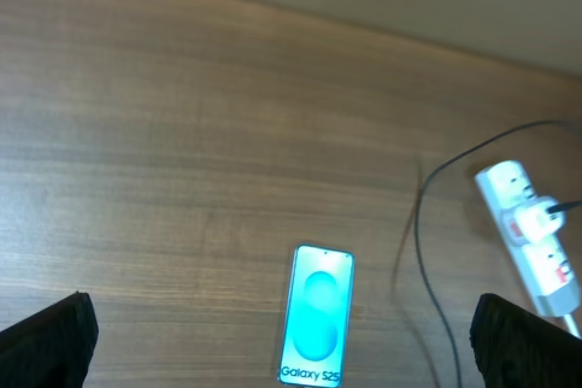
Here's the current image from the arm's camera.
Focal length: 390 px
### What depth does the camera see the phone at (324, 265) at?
44.5 centimeters

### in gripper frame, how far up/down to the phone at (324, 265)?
down 21.5 centimeters

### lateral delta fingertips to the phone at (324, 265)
right 4.1 centimeters

